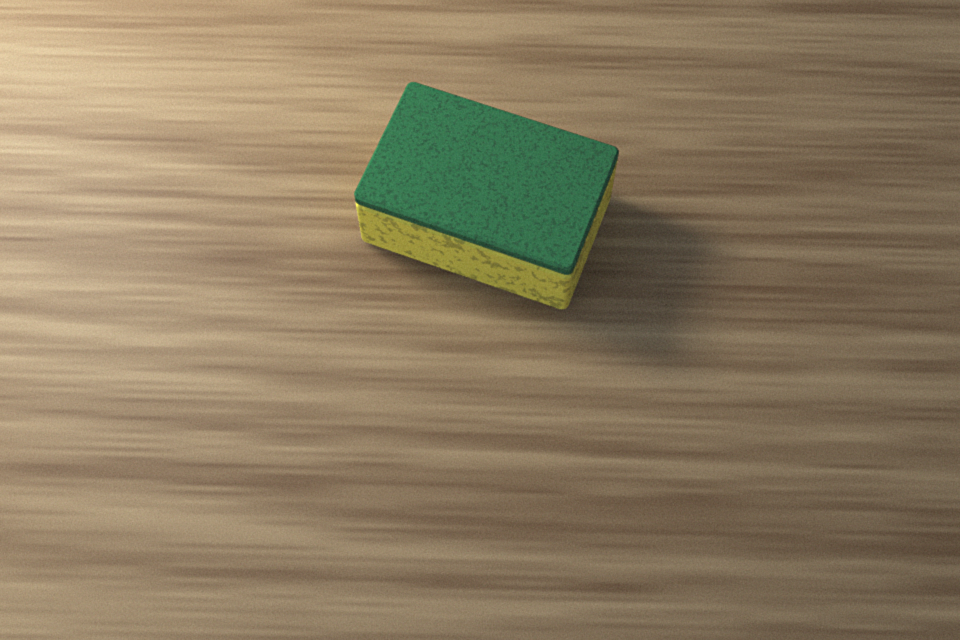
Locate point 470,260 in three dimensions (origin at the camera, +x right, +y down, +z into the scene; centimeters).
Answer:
(-0.4, -2.3, 49.2)

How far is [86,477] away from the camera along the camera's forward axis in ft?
1.554

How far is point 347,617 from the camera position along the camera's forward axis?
45.2 centimetres

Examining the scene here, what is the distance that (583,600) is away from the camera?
455 millimetres

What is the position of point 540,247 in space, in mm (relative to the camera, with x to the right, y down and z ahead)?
(22, -27, 472)

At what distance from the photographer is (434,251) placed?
0.497 metres

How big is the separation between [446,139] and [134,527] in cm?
18.5

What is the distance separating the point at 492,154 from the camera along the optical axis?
489 mm

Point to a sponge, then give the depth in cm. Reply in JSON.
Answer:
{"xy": [486, 194], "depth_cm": 48.2}

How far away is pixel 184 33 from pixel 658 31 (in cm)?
20.6

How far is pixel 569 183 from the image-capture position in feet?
1.587

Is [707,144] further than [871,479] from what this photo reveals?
Yes

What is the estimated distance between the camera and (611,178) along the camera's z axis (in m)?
0.495

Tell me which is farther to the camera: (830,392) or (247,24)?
(247,24)

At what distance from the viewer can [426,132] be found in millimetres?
493

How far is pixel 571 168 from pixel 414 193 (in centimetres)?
6.0

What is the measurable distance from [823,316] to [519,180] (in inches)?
5.16

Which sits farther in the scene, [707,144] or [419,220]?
[707,144]
